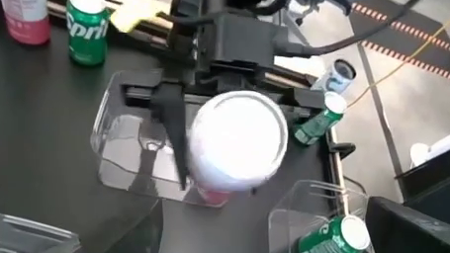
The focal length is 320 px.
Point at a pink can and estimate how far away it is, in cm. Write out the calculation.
Position in the image: (22, 23)
Edge pixels: (4, 12), (45, 7)
Apparent size = sqrt((45 - 4)**2 + (12 - 7)**2) = 41 px
Actual size ~ 6.4 cm
Depth = focal length * actual size / apparent size = 320 * 6.4 / 41 = 50.0 cm
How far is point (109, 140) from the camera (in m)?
0.552
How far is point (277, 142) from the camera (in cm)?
19.8
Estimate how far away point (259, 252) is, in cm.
55.9
